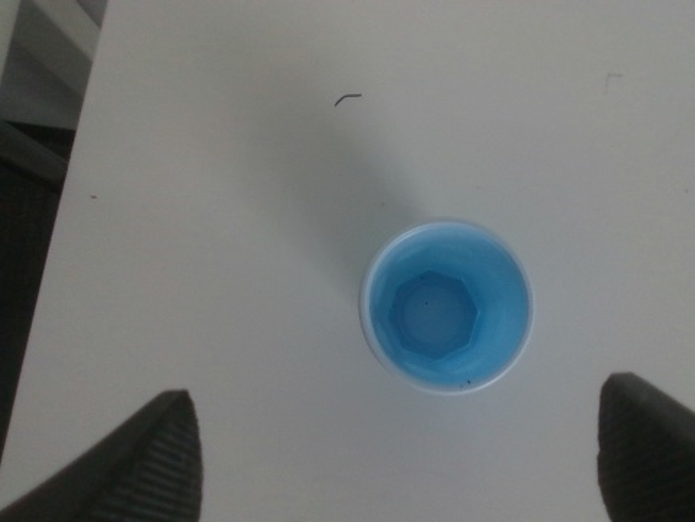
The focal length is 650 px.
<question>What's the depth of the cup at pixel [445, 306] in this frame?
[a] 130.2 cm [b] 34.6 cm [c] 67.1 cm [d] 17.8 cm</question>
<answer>[b]</answer>
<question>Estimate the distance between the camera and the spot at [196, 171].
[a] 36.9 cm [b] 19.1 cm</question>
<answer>[a]</answer>
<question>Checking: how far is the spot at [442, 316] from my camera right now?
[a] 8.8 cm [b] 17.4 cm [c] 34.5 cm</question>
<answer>[c]</answer>
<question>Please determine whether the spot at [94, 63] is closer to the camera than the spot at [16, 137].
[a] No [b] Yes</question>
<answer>[a]</answer>
